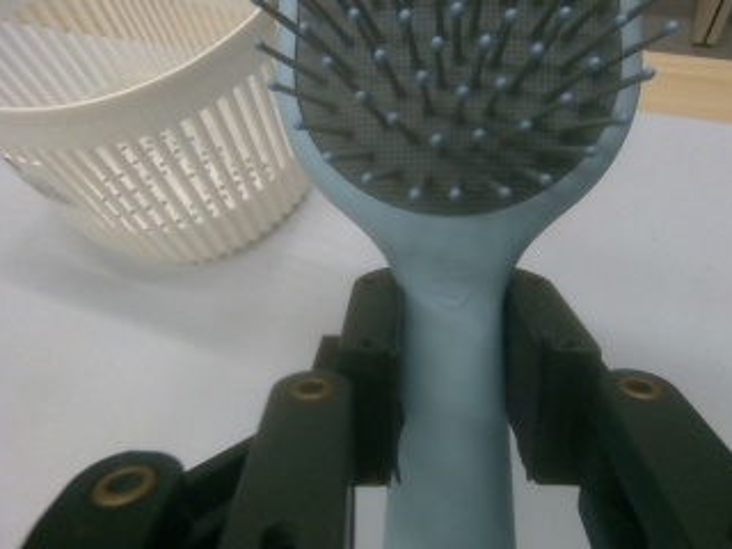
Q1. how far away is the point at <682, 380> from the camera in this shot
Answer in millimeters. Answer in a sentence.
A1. That's 190 millimetres.

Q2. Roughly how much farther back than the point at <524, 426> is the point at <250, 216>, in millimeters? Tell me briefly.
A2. by 165 millimetres

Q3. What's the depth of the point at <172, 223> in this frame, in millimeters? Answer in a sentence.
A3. The depth is 229 millimetres.

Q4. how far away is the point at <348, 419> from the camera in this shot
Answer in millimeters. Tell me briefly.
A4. Approximately 64 millimetres.

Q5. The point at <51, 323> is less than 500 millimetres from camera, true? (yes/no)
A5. Yes

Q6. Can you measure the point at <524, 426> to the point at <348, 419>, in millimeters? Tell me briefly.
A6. About 32 millimetres, straight-line.

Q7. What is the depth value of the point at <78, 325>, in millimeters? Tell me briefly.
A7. Estimated at 251 millimetres.

